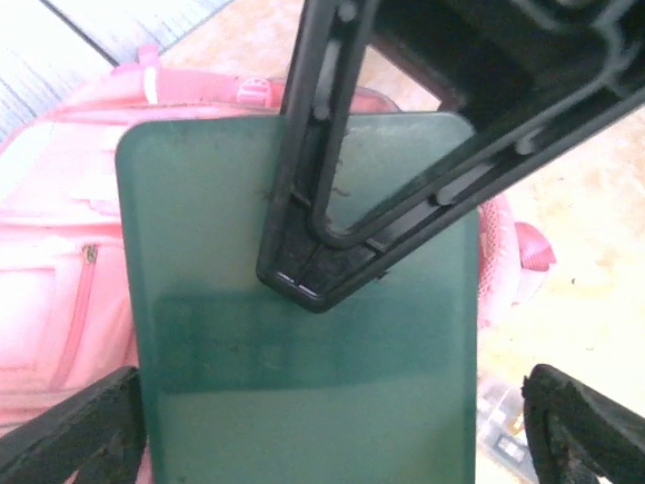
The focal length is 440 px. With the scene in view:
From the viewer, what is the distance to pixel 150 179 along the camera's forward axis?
0.265ft

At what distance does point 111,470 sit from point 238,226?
51 millimetres

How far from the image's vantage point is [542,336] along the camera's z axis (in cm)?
31.0

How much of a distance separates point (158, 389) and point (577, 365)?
0.302m

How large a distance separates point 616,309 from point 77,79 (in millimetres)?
591

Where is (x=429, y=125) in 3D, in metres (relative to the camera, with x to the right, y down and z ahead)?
(0.020, -0.022, 0.082)

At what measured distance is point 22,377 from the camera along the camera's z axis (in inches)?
10.38

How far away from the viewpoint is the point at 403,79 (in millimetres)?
470

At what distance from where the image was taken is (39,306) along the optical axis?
0.943 ft

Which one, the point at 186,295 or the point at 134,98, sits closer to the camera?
the point at 186,295

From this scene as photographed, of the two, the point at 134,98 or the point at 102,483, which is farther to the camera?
the point at 134,98

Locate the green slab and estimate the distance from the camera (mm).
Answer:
(248, 411), 87 mm

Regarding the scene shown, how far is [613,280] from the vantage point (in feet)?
1.065

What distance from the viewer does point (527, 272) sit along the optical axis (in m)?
0.310

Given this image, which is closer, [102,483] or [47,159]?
[102,483]

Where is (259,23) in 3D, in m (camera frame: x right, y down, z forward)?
(-0.076, -0.264, 0.526)

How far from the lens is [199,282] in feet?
0.275

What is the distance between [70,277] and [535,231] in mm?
332
